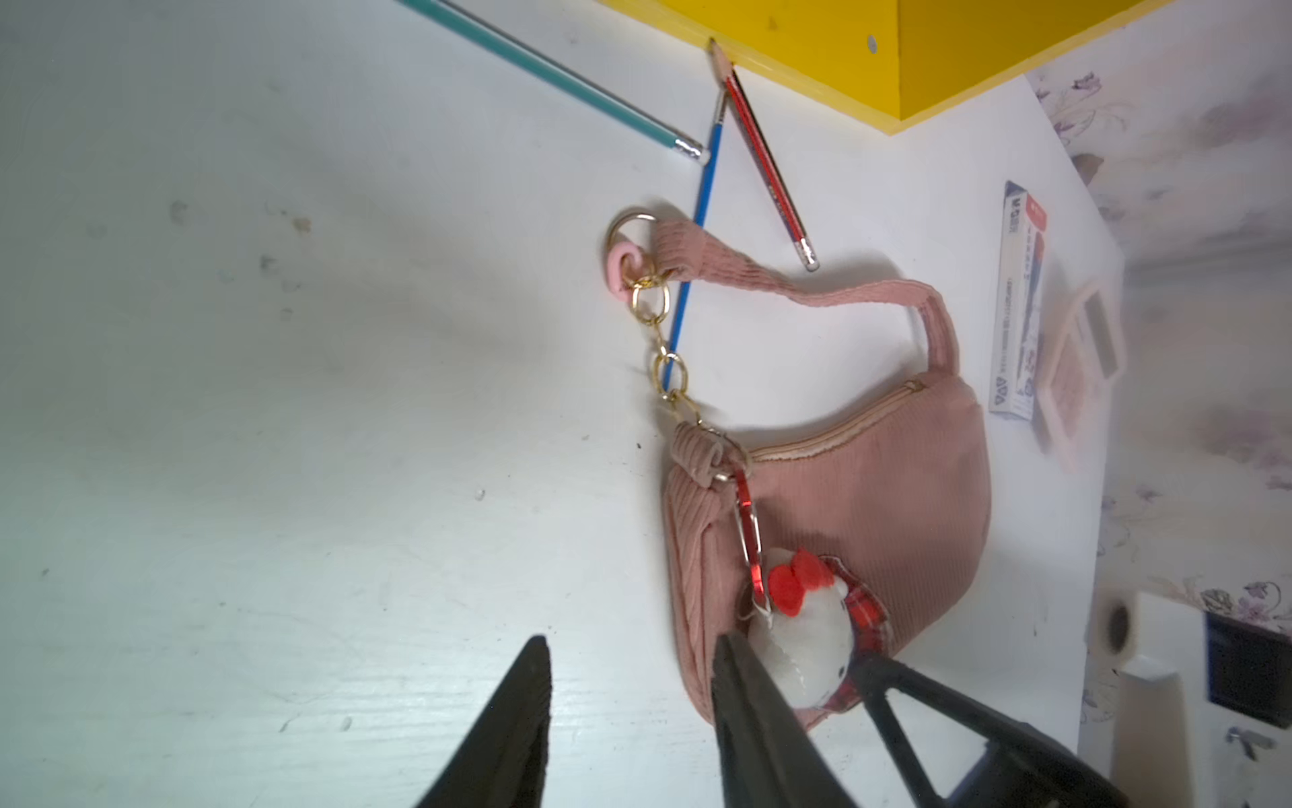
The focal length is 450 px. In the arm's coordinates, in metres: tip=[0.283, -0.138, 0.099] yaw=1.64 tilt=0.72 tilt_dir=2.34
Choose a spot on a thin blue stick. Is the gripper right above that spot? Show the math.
Thin blue stick: at (715, 132)
Going straight down, the gripper lands at: (505, 537)
Gap right in the picture ≈ 0.103 m
Gap up in the picture ≈ 0.166 m
Picture right, in the arm's axes = (cos(yaw), sin(yaw)) = (cos(1.64), sin(1.64)) = (-0.069, 0.998)
Picture up, in the arm's axes = (-sin(yaw), cos(yaw)) = (-0.998, -0.069)
Move = gap right × picture right + gap up × picture up = 0.103 × (-0.069, 0.998) + 0.166 × (-0.998, -0.069) = (-0.173, 0.091) m
Target = tip + move = (0.283, -0.138) + (-0.173, 0.091) = (0.110, -0.047) m
Distance to move = √((-0.173)² + 0.091²) = 0.195 m
Lined up (within 0.02 m)? 0.195 ≥ 0.02, so no
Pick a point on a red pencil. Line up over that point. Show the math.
Red pencil: at (724, 69)
Going straight down, the gripper lands at: (505, 537)
Gap right in the picture ≈ 0.105 m
Gap up in the picture ≈ 0.193 m
Picture right, in the arm's axes = (cos(yaw), sin(yaw)) = (cos(1.64), sin(1.64)) = (-0.069, 0.998)
Picture up, in the arm's axes = (-sin(yaw), cos(yaw)) = (-0.998, -0.069)
Move = gap right × picture right + gap up × picture up = 0.105 × (-0.069, 0.998) + 0.193 × (-0.998, -0.069) = (-0.200, 0.091) m
Target = tip + move = (0.283, -0.138) + (-0.200, 0.091) = (0.083, -0.047) m
Distance to move = √((-0.200)² + 0.091²) = 0.220 m
Lined up already (within 0.02 m)? 0.220 ≥ 0.02, so no
